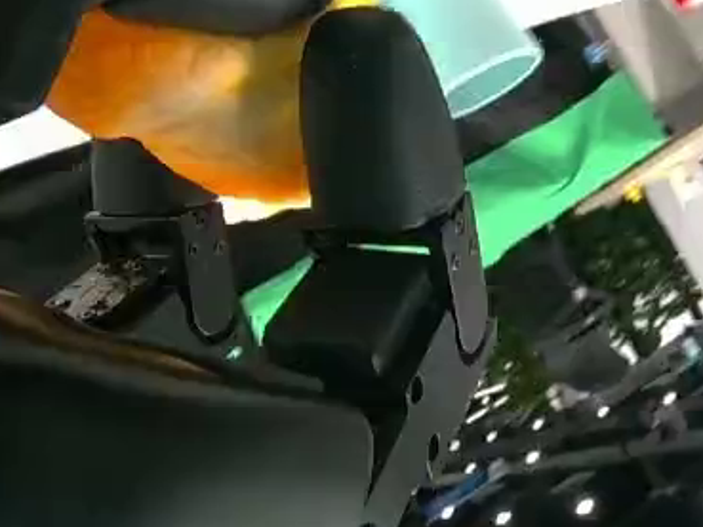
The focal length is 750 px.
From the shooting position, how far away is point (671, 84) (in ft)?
6.941

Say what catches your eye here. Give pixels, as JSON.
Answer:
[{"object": "bread", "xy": [170, 75]}]

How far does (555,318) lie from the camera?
236.5 cm

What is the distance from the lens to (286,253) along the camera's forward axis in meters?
0.872

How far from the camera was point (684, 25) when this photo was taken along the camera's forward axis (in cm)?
205.1

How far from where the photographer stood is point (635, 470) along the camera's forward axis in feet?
14.247

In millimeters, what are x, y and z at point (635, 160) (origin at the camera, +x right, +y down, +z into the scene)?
(458, -166, 1177)

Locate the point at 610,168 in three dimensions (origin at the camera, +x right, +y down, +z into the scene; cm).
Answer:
(41.2, -15.2, 116.5)

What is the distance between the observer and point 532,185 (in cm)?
103.3

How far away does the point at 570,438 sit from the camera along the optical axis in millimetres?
4671

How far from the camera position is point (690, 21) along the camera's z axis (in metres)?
2.016
